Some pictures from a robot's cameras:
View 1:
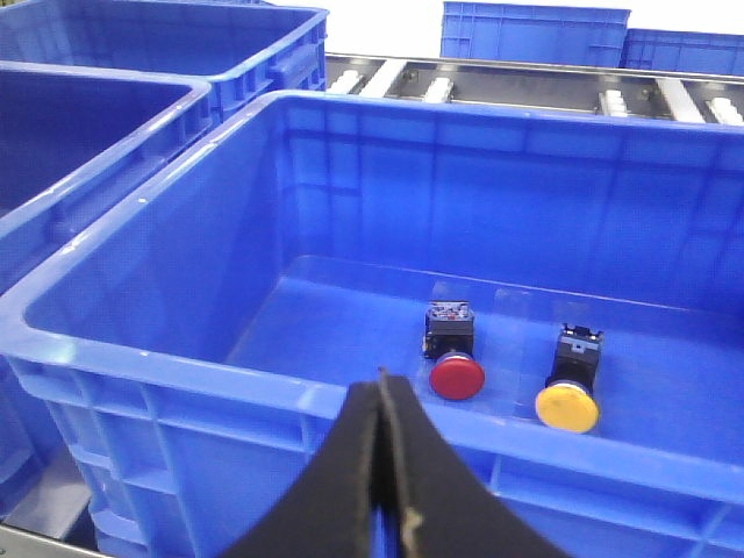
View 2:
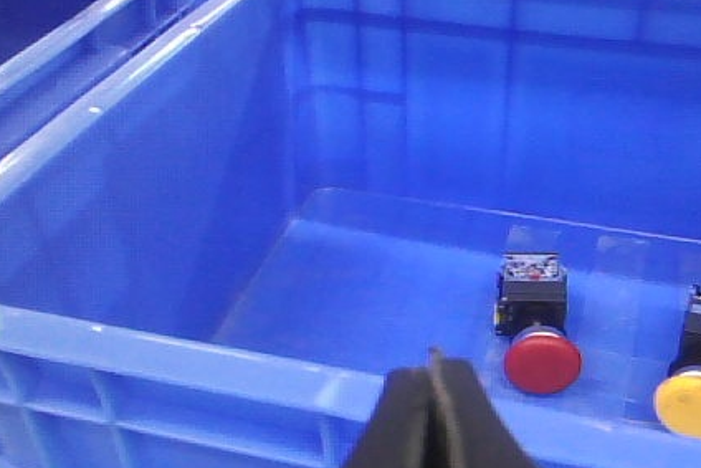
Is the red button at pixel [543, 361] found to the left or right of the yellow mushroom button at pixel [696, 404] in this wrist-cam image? left
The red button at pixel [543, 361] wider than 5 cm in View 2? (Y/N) N
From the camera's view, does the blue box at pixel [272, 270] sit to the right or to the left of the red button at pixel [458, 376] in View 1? left
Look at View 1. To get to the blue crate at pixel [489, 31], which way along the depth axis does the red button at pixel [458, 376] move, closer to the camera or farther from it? farther
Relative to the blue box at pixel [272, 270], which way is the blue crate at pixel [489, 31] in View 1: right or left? right
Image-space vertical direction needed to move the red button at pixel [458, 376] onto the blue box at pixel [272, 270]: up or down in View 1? up
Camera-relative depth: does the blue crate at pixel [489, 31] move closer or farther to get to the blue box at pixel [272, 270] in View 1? closer
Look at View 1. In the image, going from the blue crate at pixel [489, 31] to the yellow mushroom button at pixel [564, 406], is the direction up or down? down
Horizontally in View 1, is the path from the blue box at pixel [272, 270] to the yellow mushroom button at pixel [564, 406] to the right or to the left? right
